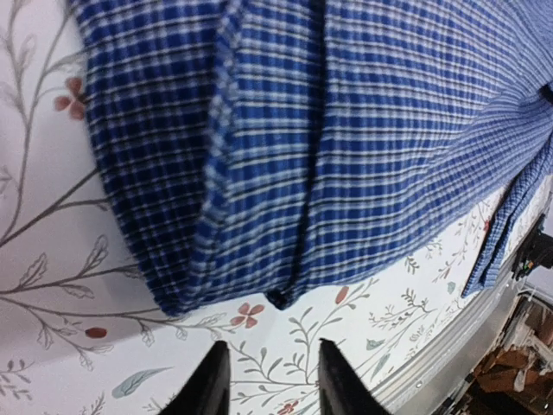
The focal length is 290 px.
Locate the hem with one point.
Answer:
(259, 285)

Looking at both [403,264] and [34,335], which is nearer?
[34,335]

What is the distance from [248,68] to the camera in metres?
0.074

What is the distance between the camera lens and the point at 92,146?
7.1 cm

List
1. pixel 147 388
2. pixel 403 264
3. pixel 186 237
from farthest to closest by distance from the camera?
1. pixel 403 264
2. pixel 147 388
3. pixel 186 237

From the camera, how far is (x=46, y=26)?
0.174 feet

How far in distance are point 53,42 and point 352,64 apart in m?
0.089

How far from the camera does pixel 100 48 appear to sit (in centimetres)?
6.1

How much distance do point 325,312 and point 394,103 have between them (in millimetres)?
107

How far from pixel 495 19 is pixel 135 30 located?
7.49 inches

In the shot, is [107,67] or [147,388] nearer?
[107,67]

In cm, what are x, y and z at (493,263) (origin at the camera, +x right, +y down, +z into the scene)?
(25.4, 6.9, 27.0)

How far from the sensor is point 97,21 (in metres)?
0.058

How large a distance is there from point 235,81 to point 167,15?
0.026 meters

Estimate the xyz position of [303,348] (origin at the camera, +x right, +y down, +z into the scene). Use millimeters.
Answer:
(16, 79, 147)

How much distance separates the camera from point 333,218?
0.097 m

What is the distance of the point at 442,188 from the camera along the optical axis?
5.32 inches

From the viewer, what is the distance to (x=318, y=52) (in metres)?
0.081
